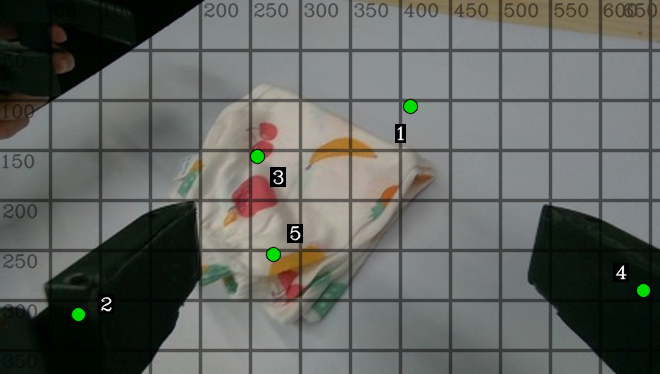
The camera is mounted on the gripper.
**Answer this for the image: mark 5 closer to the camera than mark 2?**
no

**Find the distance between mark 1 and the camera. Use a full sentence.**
The distance from the camera to mark 1 is 0.256m.

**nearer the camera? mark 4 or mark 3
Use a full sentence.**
Of mark 4 and mark 3, nearest the camera position is mark 4.

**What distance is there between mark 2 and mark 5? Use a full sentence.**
The distance from mark 2 to mark 5 is 0.124m.

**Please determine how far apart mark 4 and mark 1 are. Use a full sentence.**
Mark 4 and mark 1 are 0.210m apart.

